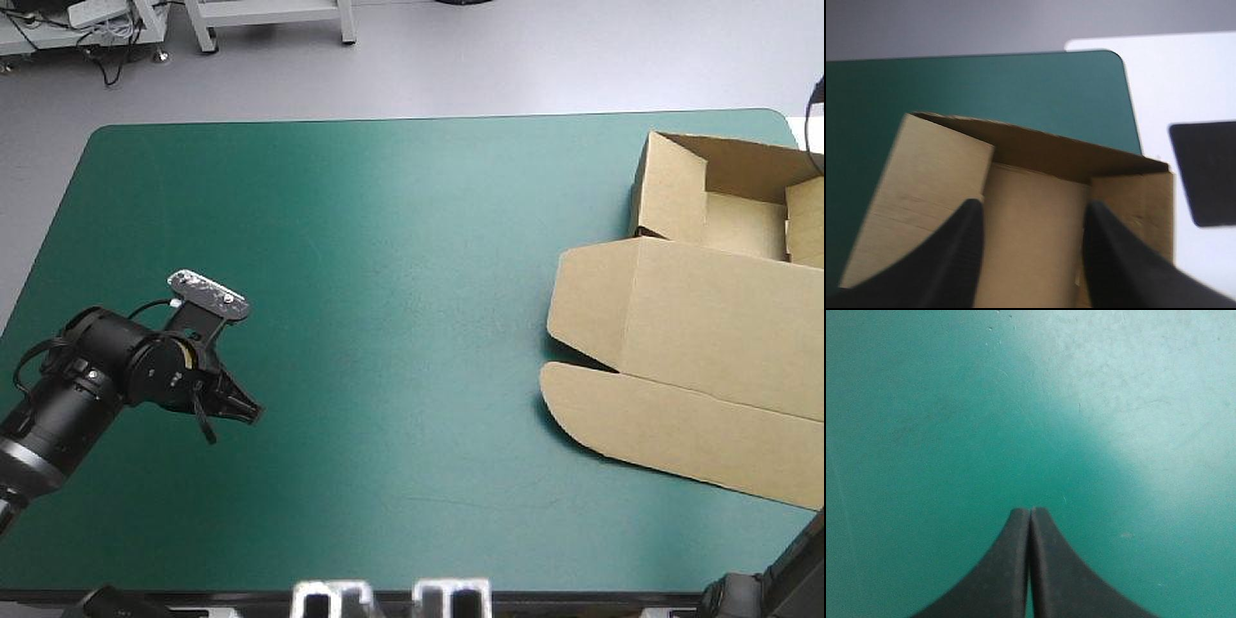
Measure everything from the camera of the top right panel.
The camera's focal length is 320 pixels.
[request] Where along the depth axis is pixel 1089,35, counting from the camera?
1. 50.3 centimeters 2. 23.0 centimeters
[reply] 1
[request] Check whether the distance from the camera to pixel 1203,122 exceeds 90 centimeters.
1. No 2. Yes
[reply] 1
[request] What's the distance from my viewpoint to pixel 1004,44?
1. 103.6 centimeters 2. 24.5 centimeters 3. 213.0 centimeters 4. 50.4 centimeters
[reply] 4
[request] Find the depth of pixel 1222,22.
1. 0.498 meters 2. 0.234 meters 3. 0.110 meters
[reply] 1
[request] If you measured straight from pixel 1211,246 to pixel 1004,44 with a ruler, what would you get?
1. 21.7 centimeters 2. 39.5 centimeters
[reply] 2
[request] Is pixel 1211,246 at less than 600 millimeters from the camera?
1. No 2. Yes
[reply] 2
